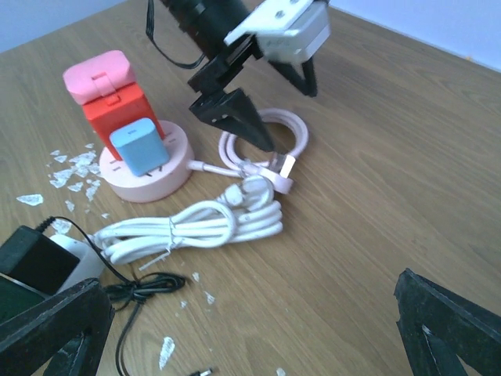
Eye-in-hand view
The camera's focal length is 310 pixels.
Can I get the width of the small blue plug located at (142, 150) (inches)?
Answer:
1.7 in, roughly.
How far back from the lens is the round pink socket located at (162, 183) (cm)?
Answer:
The depth is 31.7 cm.
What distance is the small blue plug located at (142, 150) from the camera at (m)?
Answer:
Looks like 0.296 m.
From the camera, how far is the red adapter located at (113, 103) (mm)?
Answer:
It's 295 mm away.
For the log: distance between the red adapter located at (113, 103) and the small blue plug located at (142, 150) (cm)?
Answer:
About 5.3 cm apart.
